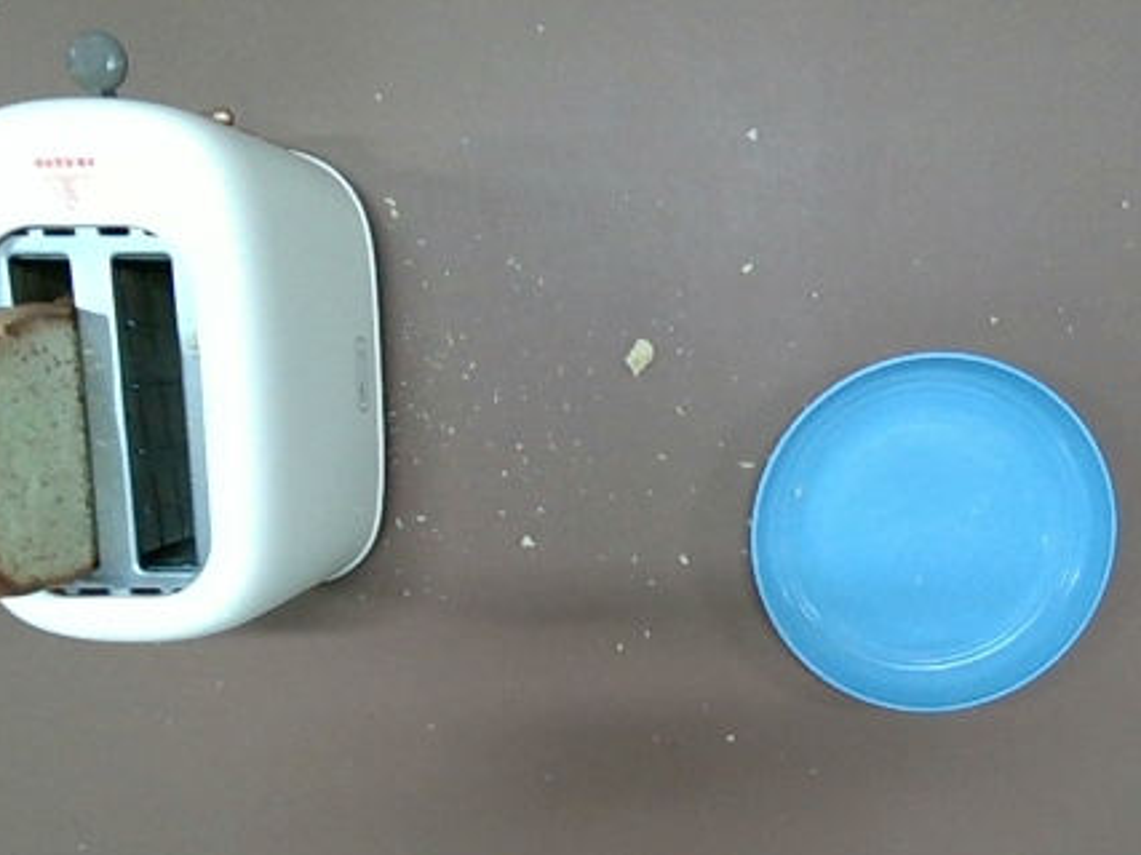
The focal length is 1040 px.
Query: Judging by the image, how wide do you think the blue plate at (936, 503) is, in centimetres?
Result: 19.8 cm.
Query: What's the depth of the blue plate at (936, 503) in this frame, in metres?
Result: 0.576 m.
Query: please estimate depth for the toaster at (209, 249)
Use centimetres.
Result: 40.7 cm.
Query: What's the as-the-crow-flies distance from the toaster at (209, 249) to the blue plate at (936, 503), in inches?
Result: 14.9 in.
